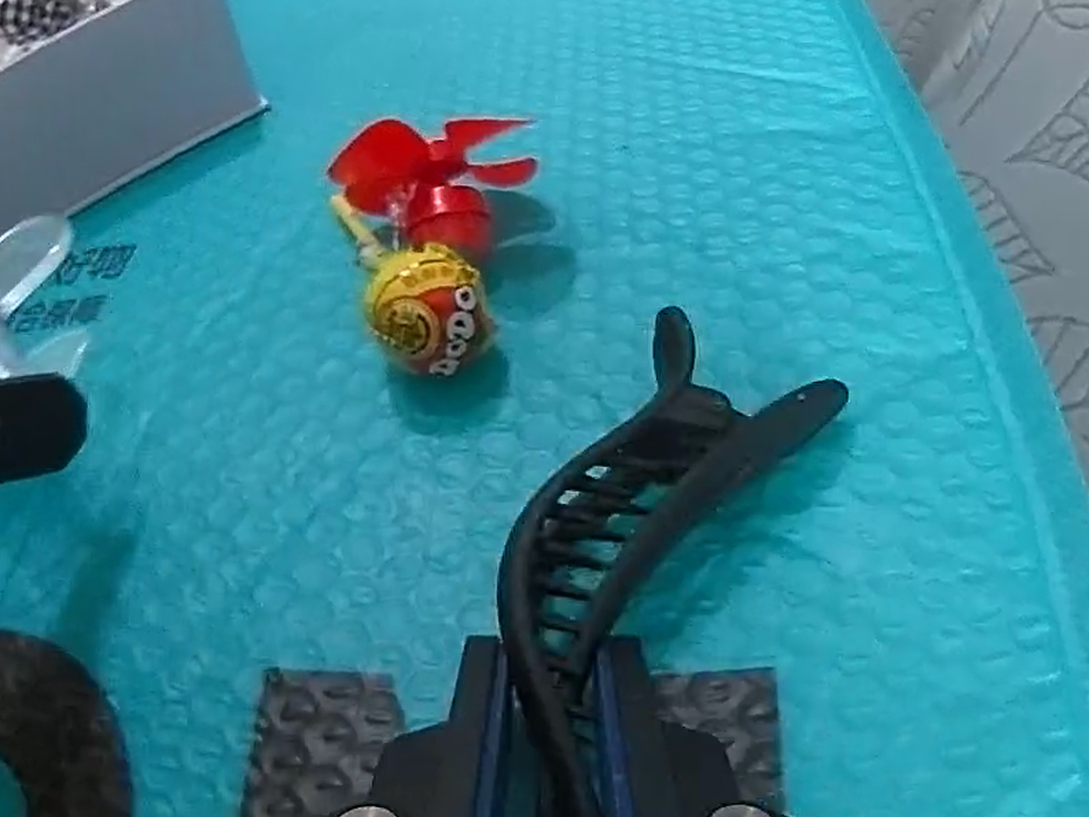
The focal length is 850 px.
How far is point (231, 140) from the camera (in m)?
0.25
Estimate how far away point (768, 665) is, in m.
0.12
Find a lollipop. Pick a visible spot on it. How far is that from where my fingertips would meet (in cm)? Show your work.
Where the fingertips would meet: at (558, 672), depth ~ 12.9 cm
Lollipop: at (429, 316), depth ~ 15.8 cm
Ahead = object depth - fingertip depth = 15.8 - 12.9 = 2.9 cm
Right of the fingertips ~ -2.4 cm
Down from the fingertips ~ -6.0 cm
Straight-line distance = sqrt(ahead**2 + right**2 + down**2) = sqrt(2.9**2 + (-2.4)**2 + (-6.0)**2) = 7.1 cm
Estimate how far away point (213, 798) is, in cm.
12.3
